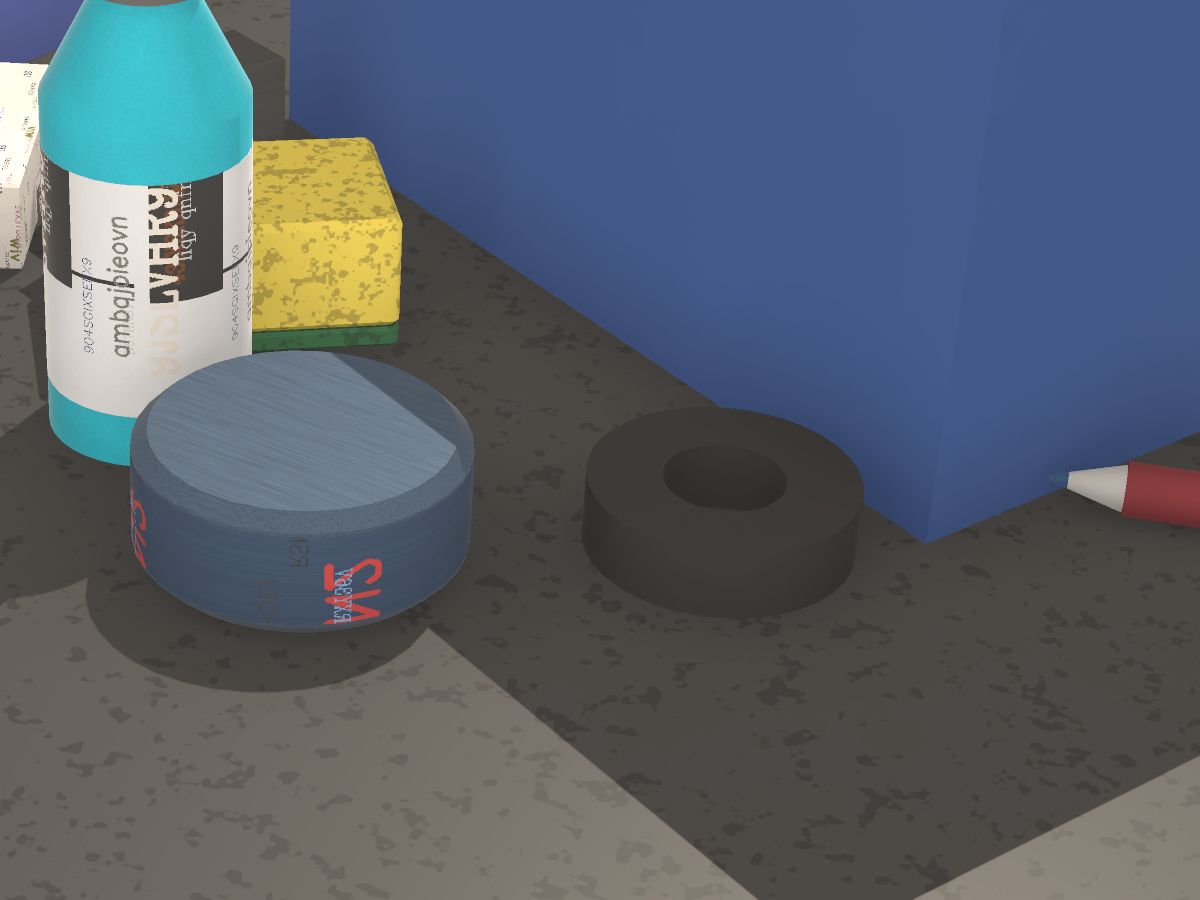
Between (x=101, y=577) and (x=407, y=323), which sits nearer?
(x=101, y=577)

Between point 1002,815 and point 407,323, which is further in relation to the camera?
point 407,323

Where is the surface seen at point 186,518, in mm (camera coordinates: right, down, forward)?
(-99, 16, 710)

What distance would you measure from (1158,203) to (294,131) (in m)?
0.311

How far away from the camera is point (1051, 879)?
2.168 ft

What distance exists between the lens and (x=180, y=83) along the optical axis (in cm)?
73.5

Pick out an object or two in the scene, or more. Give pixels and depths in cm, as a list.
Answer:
- can (301, 490): 71.2 cm

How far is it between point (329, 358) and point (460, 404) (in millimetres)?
63

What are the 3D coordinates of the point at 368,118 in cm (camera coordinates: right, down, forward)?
(-7.2, -10.4, 93.2)

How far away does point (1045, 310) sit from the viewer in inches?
30.02

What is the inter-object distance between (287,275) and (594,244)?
3.56 inches

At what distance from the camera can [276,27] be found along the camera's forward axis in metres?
1.032

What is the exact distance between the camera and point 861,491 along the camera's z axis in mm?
759

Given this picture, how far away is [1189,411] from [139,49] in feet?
1.002

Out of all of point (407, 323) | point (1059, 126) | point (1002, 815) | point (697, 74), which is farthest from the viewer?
point (407, 323)

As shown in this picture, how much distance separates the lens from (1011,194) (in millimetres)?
732

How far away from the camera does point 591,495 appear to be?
0.752 m

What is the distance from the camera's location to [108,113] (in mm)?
733
